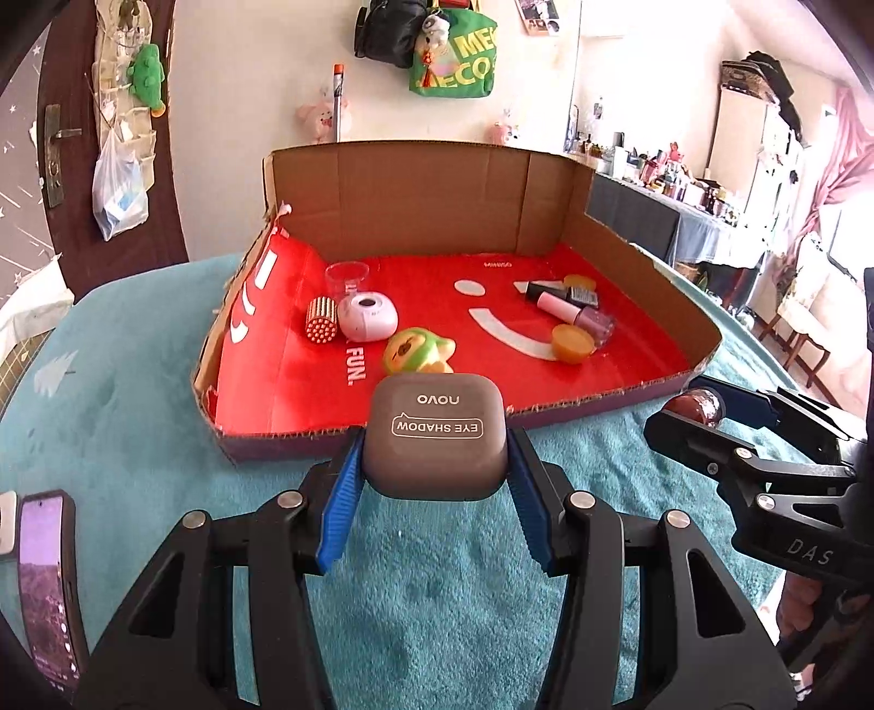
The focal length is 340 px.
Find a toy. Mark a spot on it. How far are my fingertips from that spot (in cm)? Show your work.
Where the fingertips would meet: pixel (433, 436), depth ≈ 13.1 cm
Toy: pixel (414, 348), depth ≈ 20.7 cm
Forward = object depth − fingertip depth = 20.7 − 13.1 = 7.6 cm
Right of the fingertips ≈ -1.2 cm
Down from the fingertips ≈ -3.5 cm
Total distance = √(forward² + right² + down²) = √(7.6² + (-1.2)² + (-3.5)²) = 8.5 cm
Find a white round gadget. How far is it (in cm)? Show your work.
Position in the image: (365, 317)
Edge pixels: (337, 321), (396, 312)
Size in the image = √((396 − 337)² + (321 − 312)²) = 60 px
Real size ≈ 4.6 cm
Depth = focal length × real size / size in the image = 340 × 4.6 / 60 = 26.1 cm
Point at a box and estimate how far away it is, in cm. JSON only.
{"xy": [381, 198], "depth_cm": 33.6}
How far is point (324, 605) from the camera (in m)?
0.117
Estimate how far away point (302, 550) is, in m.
0.063
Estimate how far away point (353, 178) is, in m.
0.314
